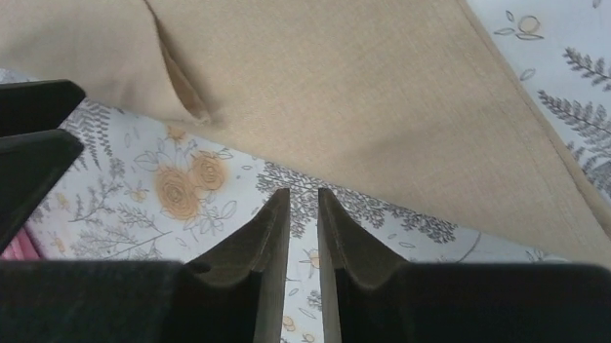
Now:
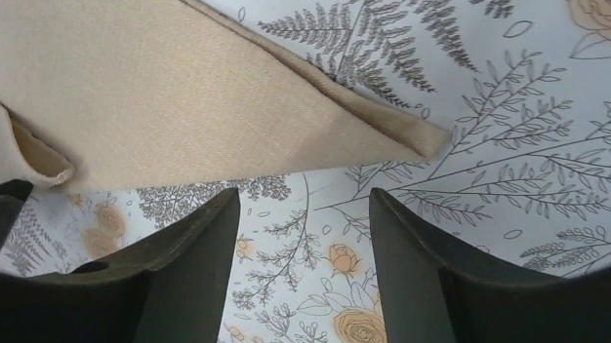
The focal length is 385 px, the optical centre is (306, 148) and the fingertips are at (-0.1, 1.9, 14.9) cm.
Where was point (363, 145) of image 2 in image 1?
[586, 248]
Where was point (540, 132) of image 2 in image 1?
out of view
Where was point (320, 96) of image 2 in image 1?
[575, 193]
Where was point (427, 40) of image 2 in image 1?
out of view
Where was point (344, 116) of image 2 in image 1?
[587, 218]
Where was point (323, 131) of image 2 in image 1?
[551, 218]
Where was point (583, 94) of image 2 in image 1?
out of view
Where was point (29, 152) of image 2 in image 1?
[171, 75]
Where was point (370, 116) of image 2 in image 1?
[608, 226]
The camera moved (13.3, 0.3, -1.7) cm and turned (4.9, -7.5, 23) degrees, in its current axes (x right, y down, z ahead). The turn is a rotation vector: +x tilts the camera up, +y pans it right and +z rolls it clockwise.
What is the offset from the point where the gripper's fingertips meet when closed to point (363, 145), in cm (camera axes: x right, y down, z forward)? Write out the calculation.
Same point in image 1: (586, 248)
Lens distortion: small
Without the rotation = (586, 248) rotated by (-4.9, 7.5, -23) degrees = (703, 152)
Disparity in x = 703 - 363 = 340 px
Pixels from centre = 703 - 306 = 397 px
Depth = (focal length * move right - pixels from centre * move ahead) / disparity = (385 * 13.3 - 397 * (-1.7)) / 340 = (5120.5 - (-674.9)) / 340 = 5795.4 / 340 = 17.0 cm
Right of the camera = (x - centre x) * depth / focal length = (363 - 306) * 17.0 / 385 = 2.5 cm
Down from the camera = (y - centre y) * depth / focal length = (145 - 148) * 17.0 / 385 = -0.1 cm
Offset = (right, down, depth) - fingertips = (2.5, -0.1, 17.0) - (-0.1, 1.9, 14.9) = (2.6, -2.0, 2.1) cm
Between the fingers? no
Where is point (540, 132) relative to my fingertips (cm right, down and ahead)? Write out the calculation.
Same point in image 1: out of view, so can't triangulate
Estimated depth: about 14.9 cm
Right of the camera = (x - centre x) * depth / focal length = (540 - 306) * 14.9 / 385 = 9.1 cm
Down from the camera = (y - centre y) * depth / focal length = (132 - 148) * 14.9 / 385 = -0.6 cm
Offset = (right, down, depth) - fingertips = (9.1, -0.6, 14.9) - (-0.1, 1.9, 14.9) = (9.2, -2.5, 0.0) cm
Between the fingers? no
